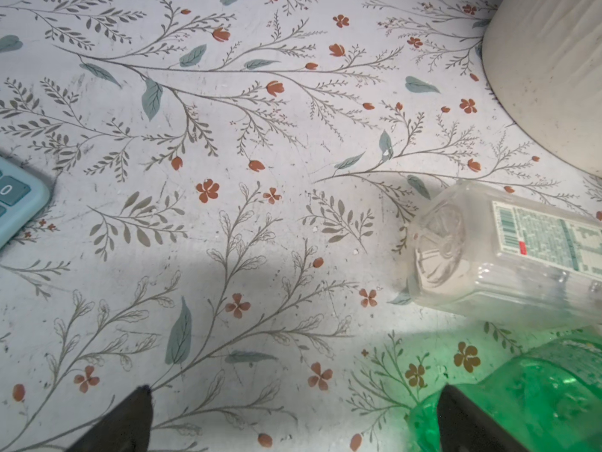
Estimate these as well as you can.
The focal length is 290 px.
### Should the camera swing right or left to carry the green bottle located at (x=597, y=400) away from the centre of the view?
Left

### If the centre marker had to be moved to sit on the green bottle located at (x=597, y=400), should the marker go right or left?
Right

